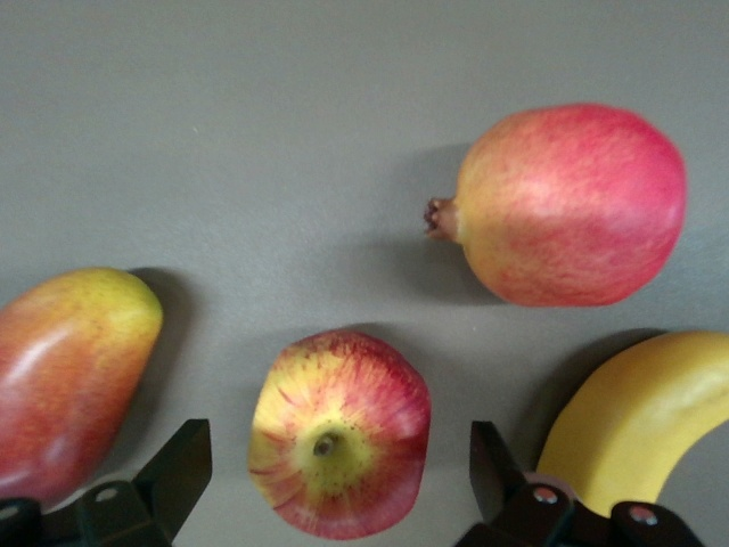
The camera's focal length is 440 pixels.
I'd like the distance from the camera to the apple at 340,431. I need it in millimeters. 145 millimeters
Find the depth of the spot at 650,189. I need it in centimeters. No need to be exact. 13 centimeters
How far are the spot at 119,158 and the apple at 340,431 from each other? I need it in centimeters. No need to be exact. 17 centimeters
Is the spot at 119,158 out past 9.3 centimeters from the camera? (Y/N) Y
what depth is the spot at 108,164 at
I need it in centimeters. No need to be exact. 21 centimeters
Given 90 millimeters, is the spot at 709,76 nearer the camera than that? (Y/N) N
